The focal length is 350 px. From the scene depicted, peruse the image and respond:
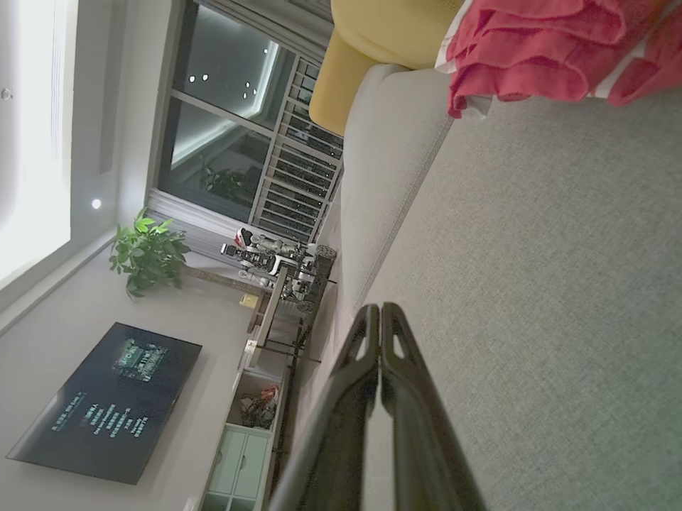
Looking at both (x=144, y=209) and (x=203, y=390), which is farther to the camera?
(x=144, y=209)

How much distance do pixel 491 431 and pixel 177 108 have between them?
4.171 metres

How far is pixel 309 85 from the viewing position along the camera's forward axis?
3.327 m

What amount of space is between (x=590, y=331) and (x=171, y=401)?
2.898m

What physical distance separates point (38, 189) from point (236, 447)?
2463 millimetres

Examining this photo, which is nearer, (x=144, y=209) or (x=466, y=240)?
(x=466, y=240)

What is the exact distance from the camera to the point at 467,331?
0.763ft

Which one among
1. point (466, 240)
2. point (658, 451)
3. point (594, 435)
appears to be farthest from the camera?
point (466, 240)

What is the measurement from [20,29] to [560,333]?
323.1 cm

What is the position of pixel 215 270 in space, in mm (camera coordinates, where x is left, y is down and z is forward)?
(1242, 148, 3672)

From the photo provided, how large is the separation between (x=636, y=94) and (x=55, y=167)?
3692 mm

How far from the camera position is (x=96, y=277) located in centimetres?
331.3

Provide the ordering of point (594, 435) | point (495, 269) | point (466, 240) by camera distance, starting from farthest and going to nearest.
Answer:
point (466, 240), point (495, 269), point (594, 435)

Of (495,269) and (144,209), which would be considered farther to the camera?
(144,209)

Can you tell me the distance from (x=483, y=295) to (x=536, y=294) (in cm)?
4.6

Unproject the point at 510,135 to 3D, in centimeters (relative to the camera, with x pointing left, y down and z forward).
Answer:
(-12.8, -9.1, 25.5)

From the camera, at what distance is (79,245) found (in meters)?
3.477

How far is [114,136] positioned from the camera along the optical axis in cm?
335.0

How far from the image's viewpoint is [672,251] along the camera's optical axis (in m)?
0.124

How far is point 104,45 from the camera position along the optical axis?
111.46 inches

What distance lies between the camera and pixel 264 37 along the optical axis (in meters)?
3.121

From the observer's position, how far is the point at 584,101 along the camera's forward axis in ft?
0.625

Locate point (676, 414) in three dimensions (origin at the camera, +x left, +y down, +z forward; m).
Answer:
(-0.118, 0.056, 0.110)
